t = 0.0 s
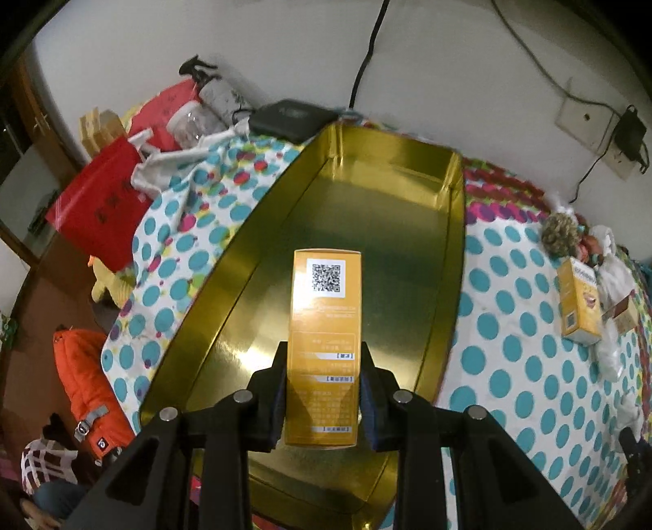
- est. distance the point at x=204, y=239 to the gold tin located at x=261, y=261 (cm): 8.0
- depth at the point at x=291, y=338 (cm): 10.1
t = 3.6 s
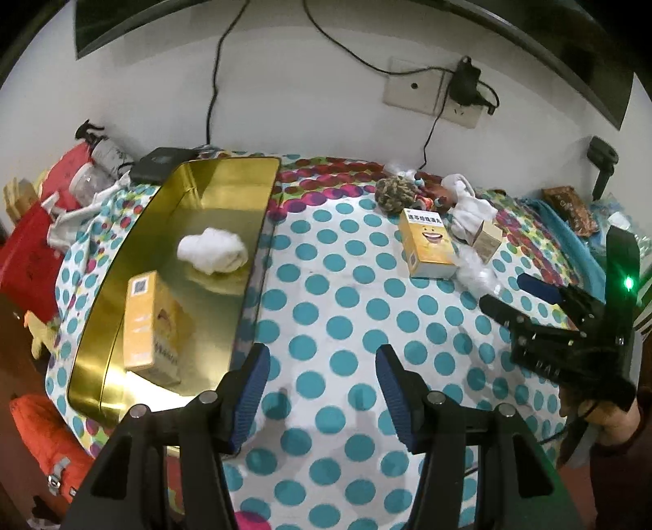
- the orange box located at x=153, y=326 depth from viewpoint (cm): 15.4
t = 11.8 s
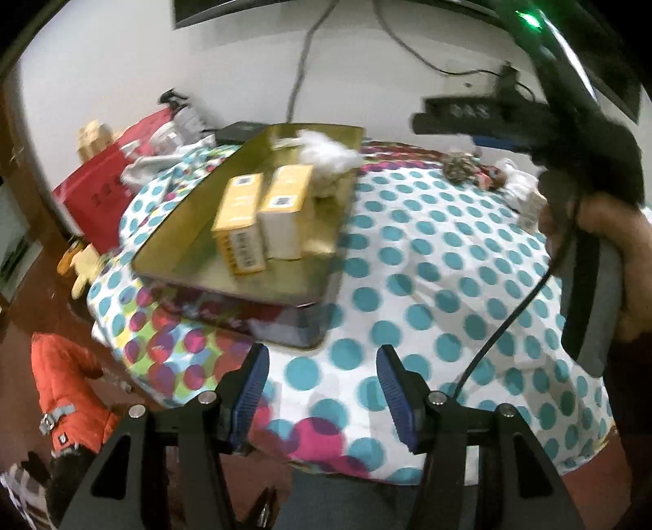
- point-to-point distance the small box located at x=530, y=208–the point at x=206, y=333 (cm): 39.5
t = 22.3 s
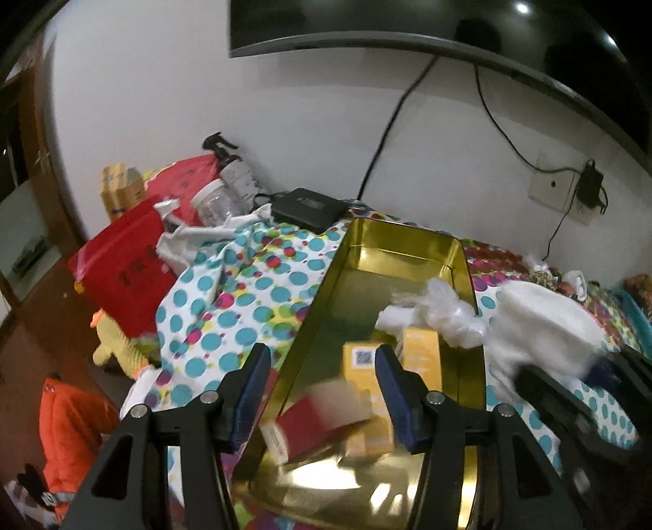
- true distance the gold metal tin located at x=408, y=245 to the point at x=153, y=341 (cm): 41.3
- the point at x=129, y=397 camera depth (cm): 29.2
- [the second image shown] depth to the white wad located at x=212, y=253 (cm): 21.5
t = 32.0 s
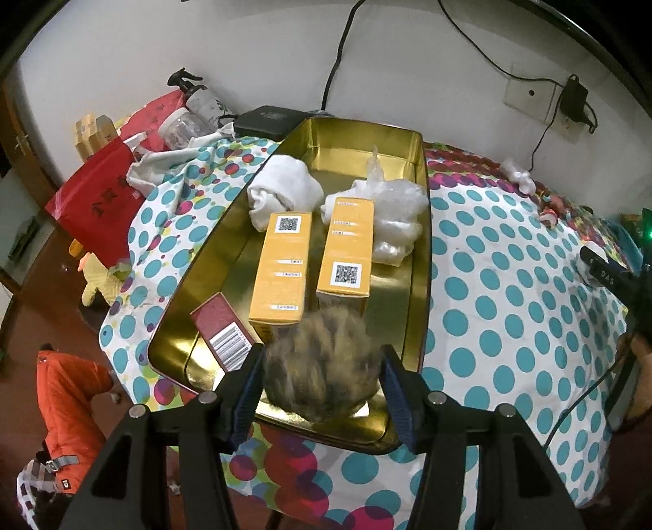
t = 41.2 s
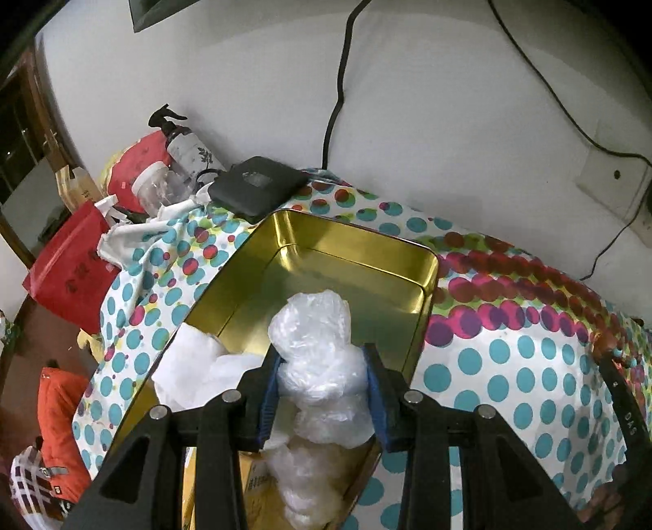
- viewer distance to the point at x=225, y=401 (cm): 7.2
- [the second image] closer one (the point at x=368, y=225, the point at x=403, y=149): point at x=368, y=225
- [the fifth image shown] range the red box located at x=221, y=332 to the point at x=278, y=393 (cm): 7.7
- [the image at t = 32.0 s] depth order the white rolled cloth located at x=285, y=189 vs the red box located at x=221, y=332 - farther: white rolled cloth
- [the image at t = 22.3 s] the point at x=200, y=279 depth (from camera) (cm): 30.5
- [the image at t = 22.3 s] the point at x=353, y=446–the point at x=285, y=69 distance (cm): 51.5
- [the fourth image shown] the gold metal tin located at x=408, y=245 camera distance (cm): 33.3
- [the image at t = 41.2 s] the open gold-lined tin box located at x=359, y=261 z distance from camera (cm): 23.2
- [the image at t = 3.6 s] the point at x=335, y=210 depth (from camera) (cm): 31.9
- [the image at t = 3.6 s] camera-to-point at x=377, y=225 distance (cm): 30.7
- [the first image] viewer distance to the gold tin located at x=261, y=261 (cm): 21.3
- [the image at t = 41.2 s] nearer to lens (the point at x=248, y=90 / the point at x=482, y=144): point at x=482, y=144
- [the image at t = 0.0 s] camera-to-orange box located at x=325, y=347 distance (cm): 9.9
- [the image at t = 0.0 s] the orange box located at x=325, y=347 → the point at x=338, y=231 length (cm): 14.7
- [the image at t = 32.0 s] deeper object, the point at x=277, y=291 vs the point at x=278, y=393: point at x=277, y=291
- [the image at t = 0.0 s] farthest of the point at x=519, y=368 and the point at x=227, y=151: point at x=227, y=151
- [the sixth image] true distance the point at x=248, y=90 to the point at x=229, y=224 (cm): 19.5
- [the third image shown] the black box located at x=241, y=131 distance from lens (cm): 41.5
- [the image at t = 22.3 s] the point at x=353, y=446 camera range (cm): 12.5
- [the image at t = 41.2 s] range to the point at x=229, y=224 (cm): 28.2
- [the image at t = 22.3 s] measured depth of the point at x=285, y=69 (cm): 31.7
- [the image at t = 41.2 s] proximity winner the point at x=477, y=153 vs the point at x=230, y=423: point at x=230, y=423
